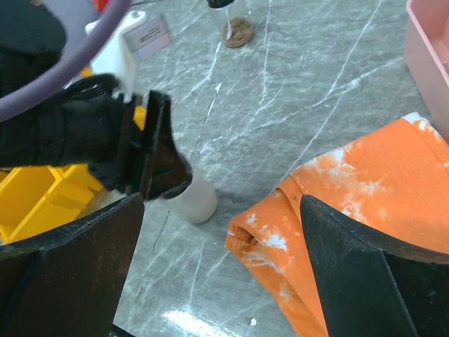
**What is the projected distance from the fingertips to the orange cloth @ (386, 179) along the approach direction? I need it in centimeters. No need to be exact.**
Roughly 10 centimeters ahead of the tips.

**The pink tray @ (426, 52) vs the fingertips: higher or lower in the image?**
In the image, the pink tray @ (426, 52) appears higher than the fingertips.

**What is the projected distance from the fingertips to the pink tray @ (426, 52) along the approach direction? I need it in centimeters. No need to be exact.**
Roughly 23 centimeters ahead of the tips.

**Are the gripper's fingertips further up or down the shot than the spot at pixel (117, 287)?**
In the shot, the gripper's fingertips appear further up.

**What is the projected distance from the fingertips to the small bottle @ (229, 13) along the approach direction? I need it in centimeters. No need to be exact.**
Roughly 44 centimeters ahead of the tips.

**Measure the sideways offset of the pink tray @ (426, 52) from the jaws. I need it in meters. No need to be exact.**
Roughly 0.24 meters right for the pink tray @ (426, 52).

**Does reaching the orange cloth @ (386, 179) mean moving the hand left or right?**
Right.

